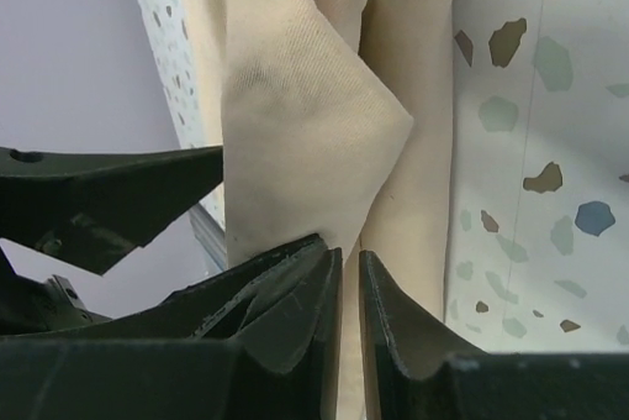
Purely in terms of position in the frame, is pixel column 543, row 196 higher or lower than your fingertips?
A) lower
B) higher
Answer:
B
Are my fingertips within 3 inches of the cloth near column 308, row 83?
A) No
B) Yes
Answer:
B
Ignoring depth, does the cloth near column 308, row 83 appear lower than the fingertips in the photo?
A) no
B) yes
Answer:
A
